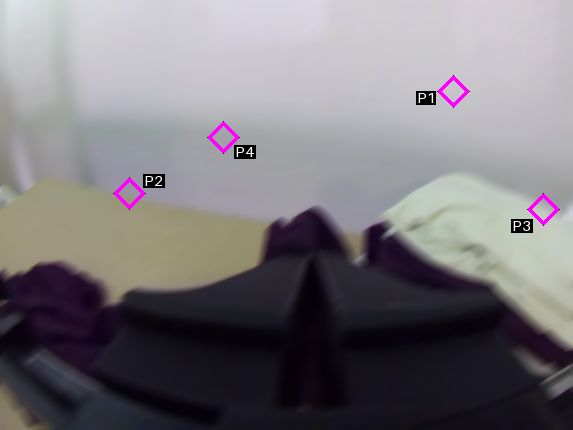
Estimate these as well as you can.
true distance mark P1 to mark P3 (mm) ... 255
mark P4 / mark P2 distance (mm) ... 344
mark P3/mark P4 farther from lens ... mark P4
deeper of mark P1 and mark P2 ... mark P2
